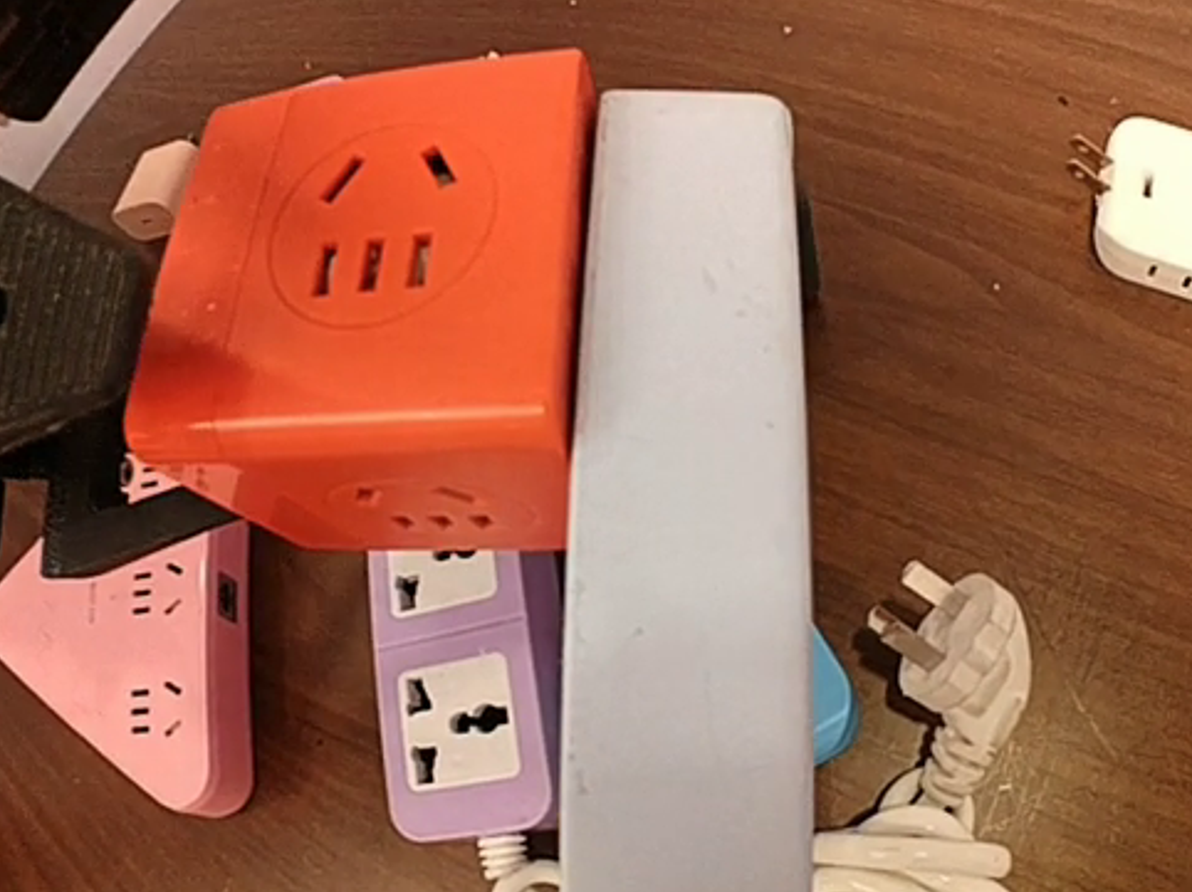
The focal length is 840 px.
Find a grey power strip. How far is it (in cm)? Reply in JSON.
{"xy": [686, 688], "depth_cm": 8.6}
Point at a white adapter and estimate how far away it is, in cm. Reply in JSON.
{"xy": [1175, 189], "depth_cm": 23.1}
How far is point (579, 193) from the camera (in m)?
0.100
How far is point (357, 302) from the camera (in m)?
0.092
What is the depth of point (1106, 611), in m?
0.213
